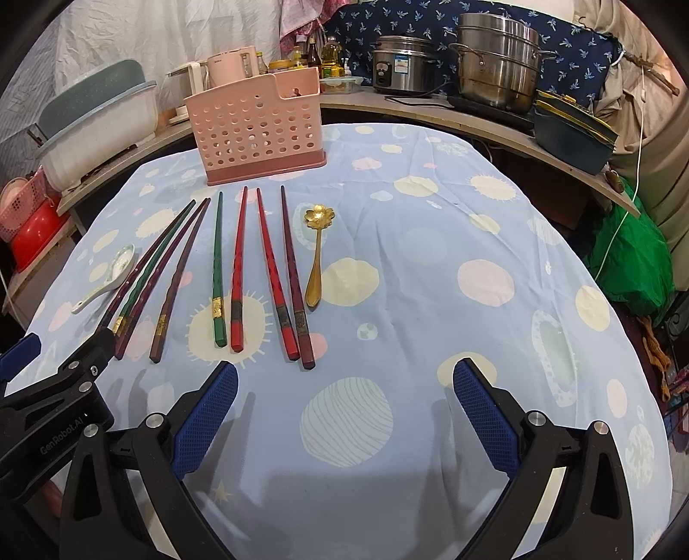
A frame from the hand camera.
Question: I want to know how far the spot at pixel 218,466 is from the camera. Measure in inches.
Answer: 4.2 inches.

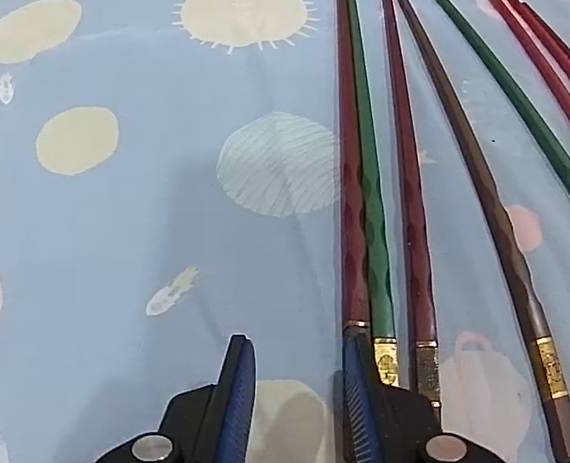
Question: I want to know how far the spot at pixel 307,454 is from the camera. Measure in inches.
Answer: 5.2 inches.

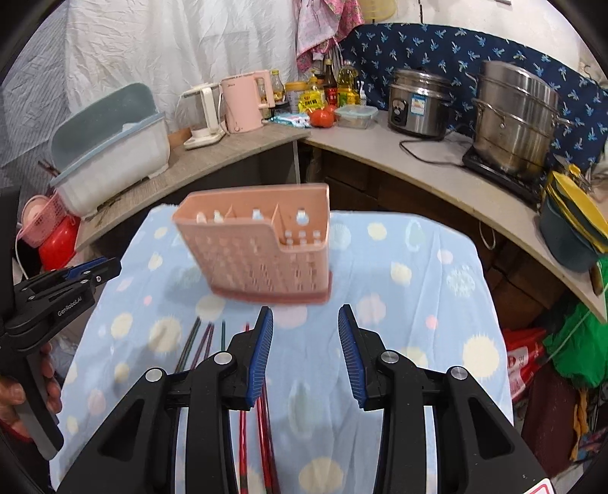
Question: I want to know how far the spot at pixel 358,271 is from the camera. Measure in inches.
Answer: 13.7 inches.

